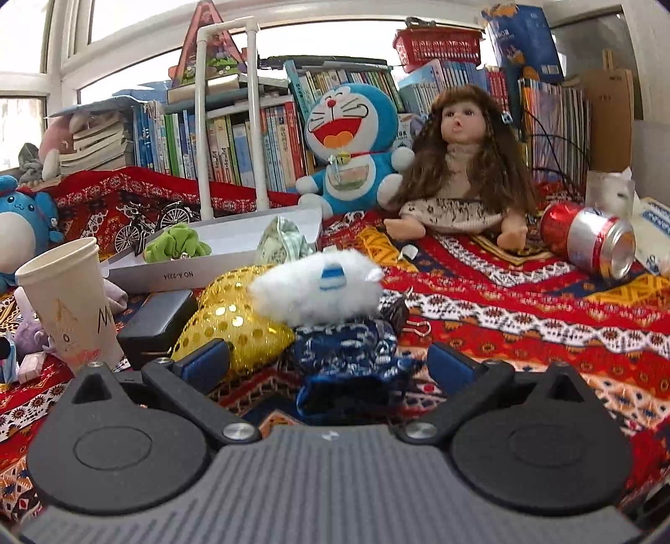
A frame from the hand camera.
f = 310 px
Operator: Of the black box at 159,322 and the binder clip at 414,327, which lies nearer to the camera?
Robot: black box
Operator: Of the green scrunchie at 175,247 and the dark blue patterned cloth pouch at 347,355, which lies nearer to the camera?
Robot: dark blue patterned cloth pouch
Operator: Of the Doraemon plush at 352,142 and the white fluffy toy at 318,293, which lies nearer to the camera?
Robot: white fluffy toy
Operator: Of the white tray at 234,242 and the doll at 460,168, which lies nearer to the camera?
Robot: doll
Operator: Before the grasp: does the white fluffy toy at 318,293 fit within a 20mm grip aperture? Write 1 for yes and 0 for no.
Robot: 0
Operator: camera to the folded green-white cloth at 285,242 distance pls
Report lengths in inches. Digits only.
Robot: 9.4
